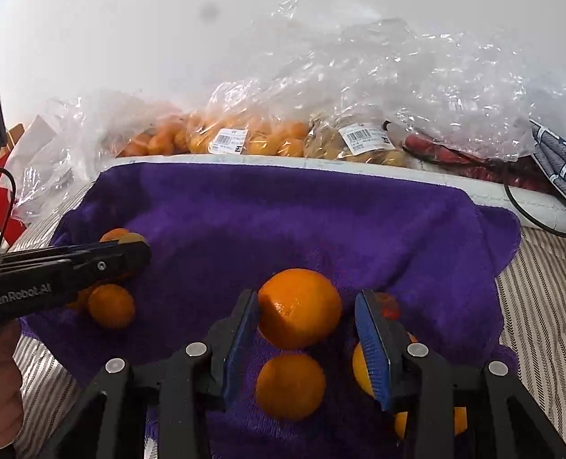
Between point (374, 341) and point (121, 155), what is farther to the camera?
point (121, 155)

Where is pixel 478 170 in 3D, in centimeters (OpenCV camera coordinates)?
(18.7, -5.7, 21.5)

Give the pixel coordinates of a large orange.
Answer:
(299, 306)

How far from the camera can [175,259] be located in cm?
20.6

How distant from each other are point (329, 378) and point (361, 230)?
0.11 m

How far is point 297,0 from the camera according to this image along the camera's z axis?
0.897 ft

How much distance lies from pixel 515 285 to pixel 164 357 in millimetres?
244

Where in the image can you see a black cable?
(526, 213)

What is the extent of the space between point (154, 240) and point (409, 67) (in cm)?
32.2

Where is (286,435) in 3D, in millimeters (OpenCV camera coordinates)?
(-1, 97, 105)

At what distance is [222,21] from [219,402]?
16.95 inches

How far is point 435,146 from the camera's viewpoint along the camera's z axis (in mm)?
271

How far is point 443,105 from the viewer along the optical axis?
245 mm

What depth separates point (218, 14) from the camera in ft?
1.00

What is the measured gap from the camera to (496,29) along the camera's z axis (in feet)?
0.69

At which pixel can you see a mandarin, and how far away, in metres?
(290, 386), 0.103 metres

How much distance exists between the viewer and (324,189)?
0.721 feet

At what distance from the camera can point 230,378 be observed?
0.229ft

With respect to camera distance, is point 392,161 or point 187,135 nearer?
point 392,161

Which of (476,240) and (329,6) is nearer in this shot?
(476,240)
